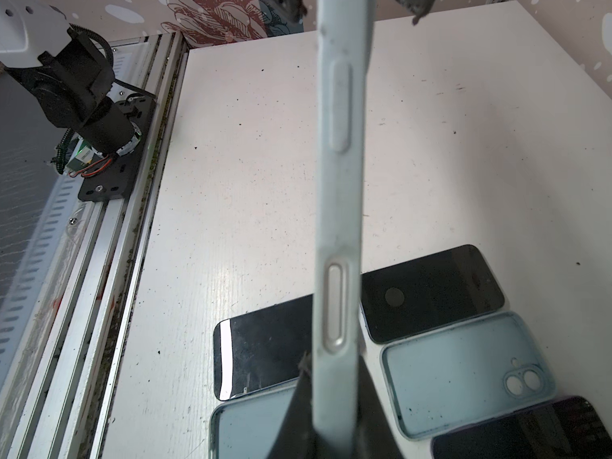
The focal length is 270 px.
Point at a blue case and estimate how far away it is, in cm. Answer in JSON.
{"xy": [455, 369], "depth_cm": 26.2}
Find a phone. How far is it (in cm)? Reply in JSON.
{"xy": [436, 290], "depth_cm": 29.3}
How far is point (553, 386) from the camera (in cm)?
25.1
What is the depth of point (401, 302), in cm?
29.0
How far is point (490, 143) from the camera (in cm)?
39.7
